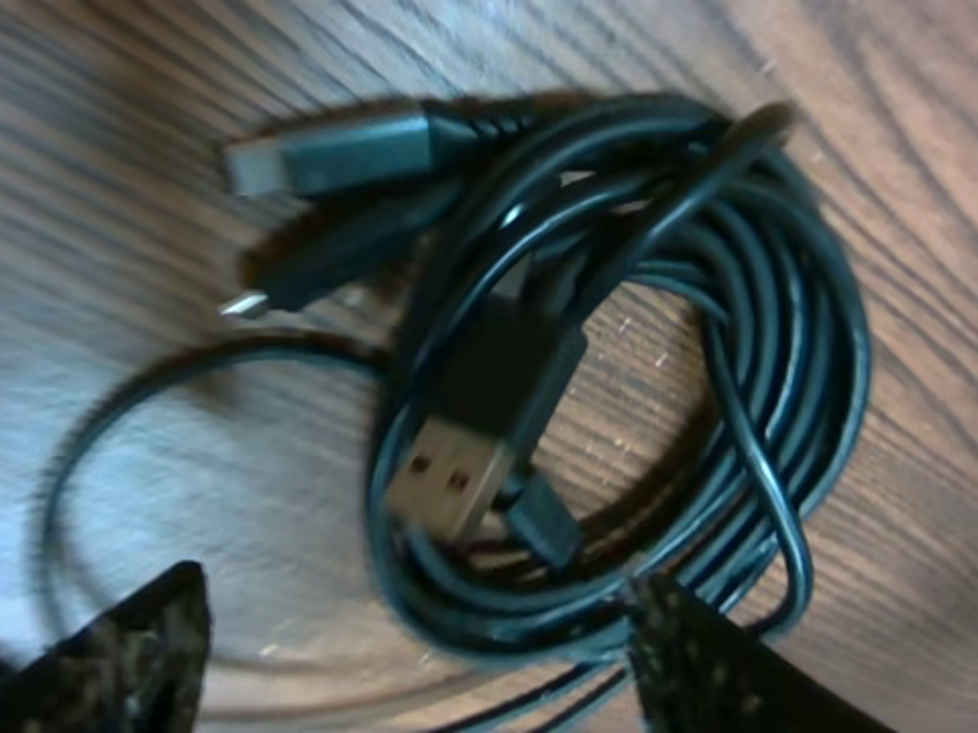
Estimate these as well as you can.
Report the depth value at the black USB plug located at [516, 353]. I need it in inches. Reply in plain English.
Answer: Relative to the camera, the black USB plug located at [516, 353] sits at a depth of 4.1 in.
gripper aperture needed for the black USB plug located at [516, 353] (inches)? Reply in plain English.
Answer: The black USB plug located at [516, 353] has a width of 0.7 in.
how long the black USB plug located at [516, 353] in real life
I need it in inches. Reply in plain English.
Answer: The physical length of the black USB plug located at [516, 353] comes to roughly 1.5 in.
